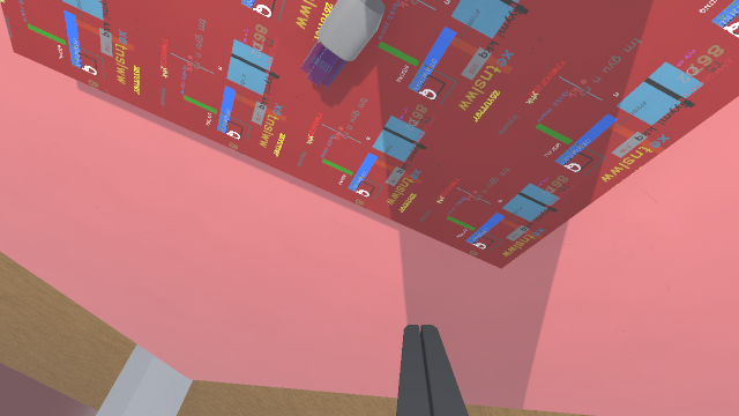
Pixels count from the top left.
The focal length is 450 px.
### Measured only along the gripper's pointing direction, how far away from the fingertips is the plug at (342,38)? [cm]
about 6.1cm

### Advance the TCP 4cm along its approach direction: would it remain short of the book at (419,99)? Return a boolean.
true

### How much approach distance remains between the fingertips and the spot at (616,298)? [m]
about 0.102m

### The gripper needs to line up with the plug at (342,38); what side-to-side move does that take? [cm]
2.3cm left

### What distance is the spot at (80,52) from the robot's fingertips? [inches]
about 7.0in

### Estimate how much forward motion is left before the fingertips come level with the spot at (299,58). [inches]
about 3.2in

